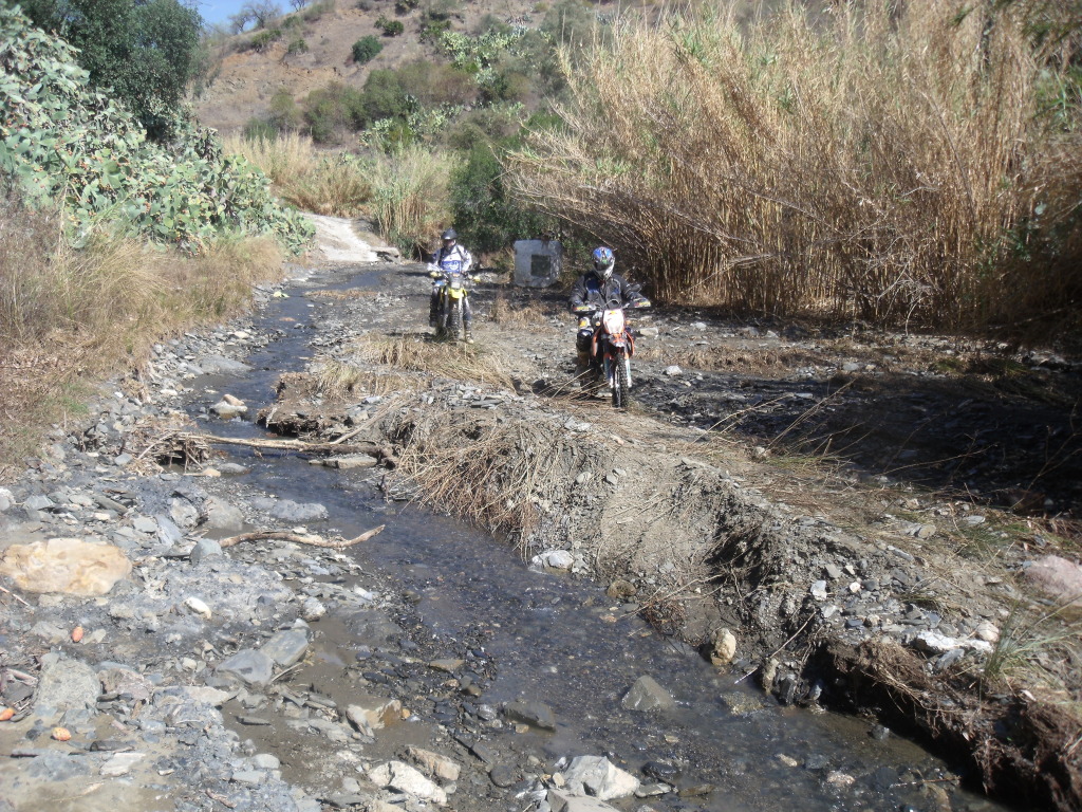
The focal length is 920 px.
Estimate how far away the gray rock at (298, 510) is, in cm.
597.7
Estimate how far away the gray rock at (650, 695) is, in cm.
421.5
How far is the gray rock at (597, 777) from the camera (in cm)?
355.5
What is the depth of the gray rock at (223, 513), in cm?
561.1
